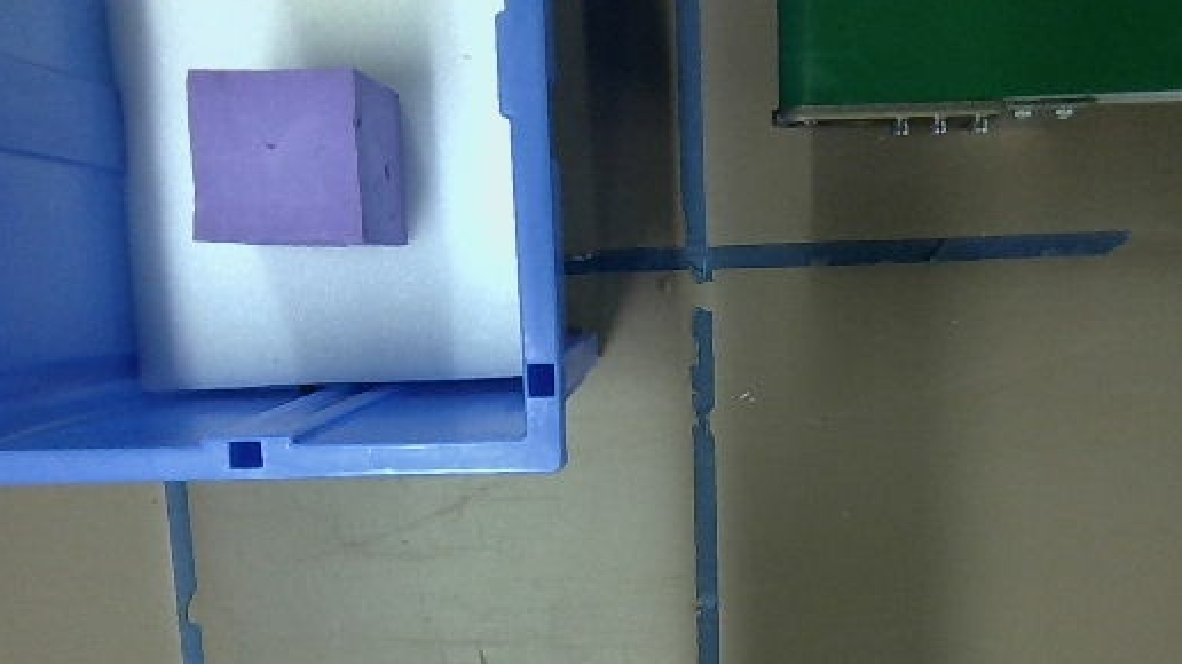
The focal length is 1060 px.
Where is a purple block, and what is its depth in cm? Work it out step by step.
Pixel: (296, 149)
Edge pixels: (193, 156), (399, 156)
Apparent span = 399 - 193 = 206 px
Physical span ≈ 7.4 cm
Depth = focal length · physical span / apparent span = 1060 · 7.4 / 206 = 38.1 cm
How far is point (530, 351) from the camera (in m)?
0.327
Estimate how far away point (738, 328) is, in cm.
46.2
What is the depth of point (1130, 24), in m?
0.369
